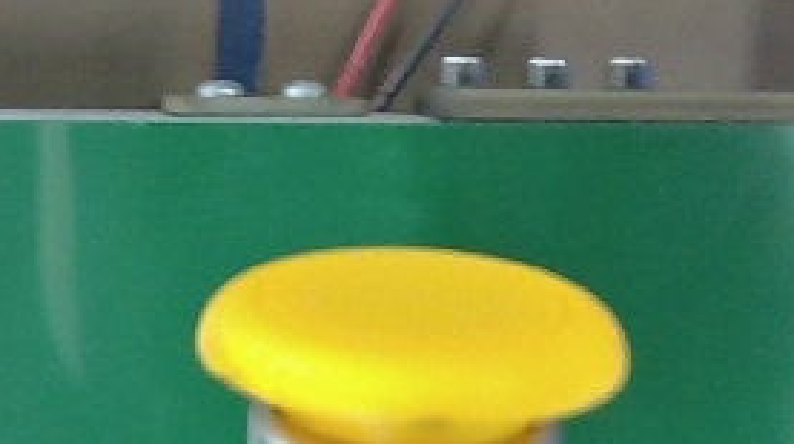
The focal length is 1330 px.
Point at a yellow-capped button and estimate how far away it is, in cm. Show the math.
Location: (399, 353)
Edge pixels: (202, 356), (626, 356)
Size in pixels = 626 - 202 = 424 px
Physical size ≈ 4.4 cm
Distance from the camera = focal length × physical size / size in pixels = 1330 × 4.4 / 424 = 13.8 cm
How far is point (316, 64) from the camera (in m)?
0.30
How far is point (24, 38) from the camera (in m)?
0.30
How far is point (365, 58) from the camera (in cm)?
30.1
